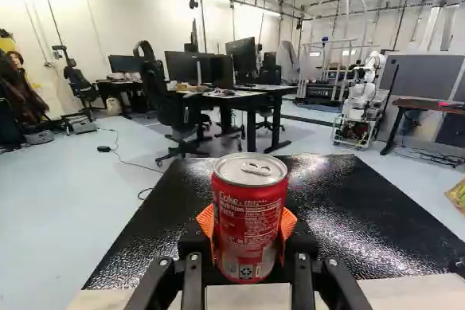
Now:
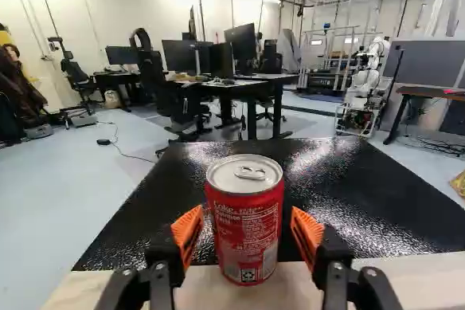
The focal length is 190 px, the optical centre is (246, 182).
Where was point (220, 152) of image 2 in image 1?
hidden
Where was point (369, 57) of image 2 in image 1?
[365, 71]
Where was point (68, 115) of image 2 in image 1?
[70, 122]
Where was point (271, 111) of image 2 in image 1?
[270, 120]
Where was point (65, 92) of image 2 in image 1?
[67, 98]
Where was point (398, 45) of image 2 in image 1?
[394, 59]
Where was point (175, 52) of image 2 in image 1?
[177, 63]
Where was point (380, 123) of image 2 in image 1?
[377, 133]
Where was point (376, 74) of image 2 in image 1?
[372, 87]
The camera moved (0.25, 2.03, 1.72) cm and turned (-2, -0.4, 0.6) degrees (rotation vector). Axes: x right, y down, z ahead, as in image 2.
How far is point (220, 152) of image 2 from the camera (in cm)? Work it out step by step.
Match in image 1: hidden, so can't triangulate
Depth by eye ≈ 42.2 cm
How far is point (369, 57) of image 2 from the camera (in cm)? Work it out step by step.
Match in image 1: (365, 71)
Lens distortion: small
Without the rotation = (365, 71) rotated by (2, 0.4, -0.6) degrees = (368, 60)
Parallax in y = 60 − 57 = 3 px, too small to triangulate
Depth by eye ≈ 199.5 cm
